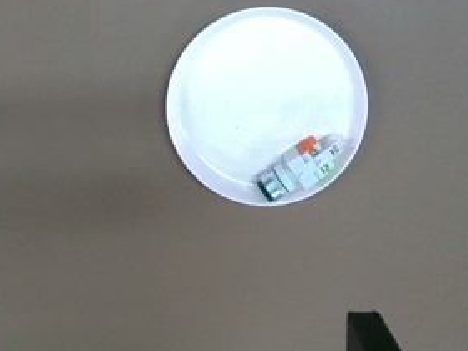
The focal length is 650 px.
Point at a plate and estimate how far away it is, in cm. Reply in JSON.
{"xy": [268, 77], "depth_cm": 60.8}
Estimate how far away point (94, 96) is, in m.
0.61
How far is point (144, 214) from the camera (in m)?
0.63
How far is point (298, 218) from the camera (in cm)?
62.4
